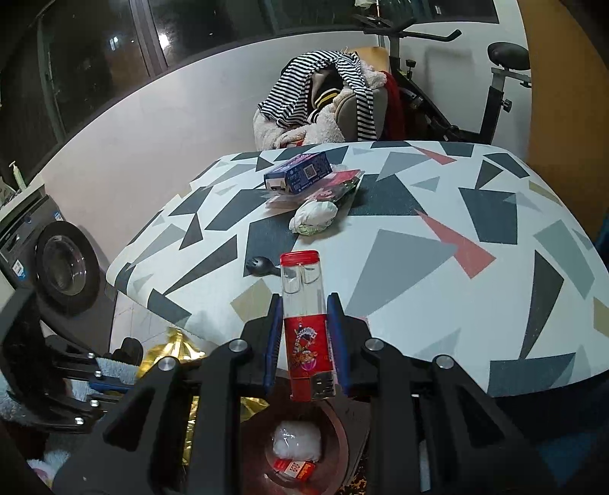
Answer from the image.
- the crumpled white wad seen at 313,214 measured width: 5 cm.
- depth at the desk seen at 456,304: 19 cm.
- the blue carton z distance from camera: 34 cm.
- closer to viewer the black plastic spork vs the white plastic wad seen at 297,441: The black plastic spork.
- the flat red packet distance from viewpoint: 34 cm.
